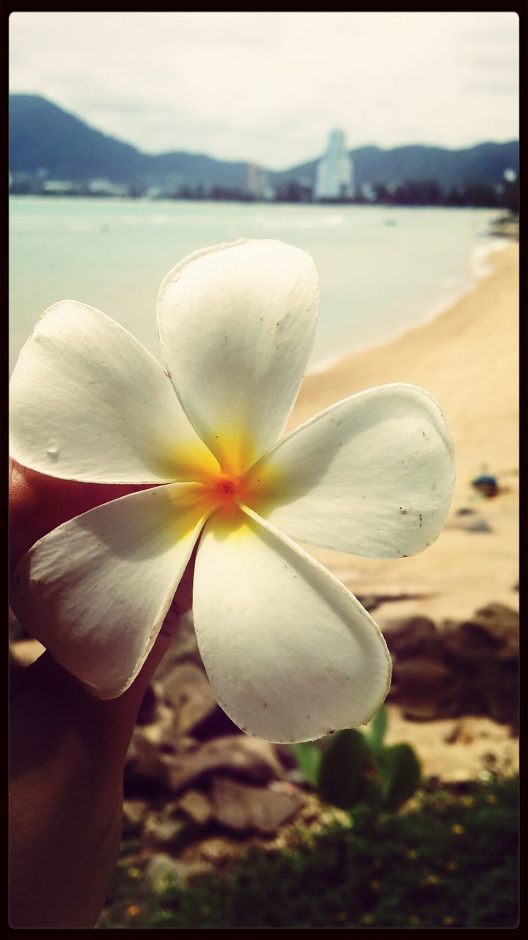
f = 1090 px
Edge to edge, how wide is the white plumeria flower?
0.075 m
